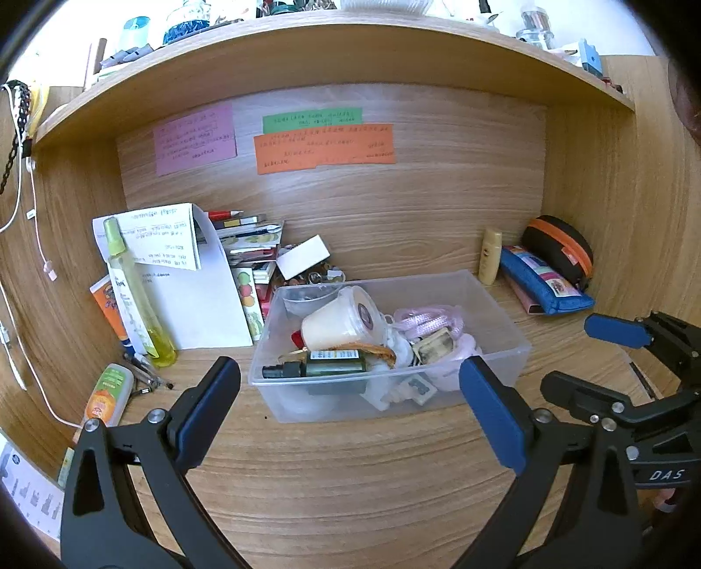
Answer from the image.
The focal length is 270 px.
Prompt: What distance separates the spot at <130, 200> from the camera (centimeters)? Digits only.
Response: 34

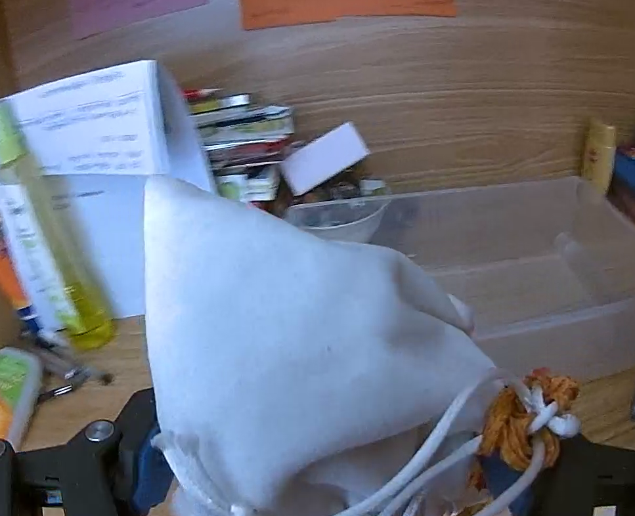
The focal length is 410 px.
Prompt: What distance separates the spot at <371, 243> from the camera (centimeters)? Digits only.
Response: 34

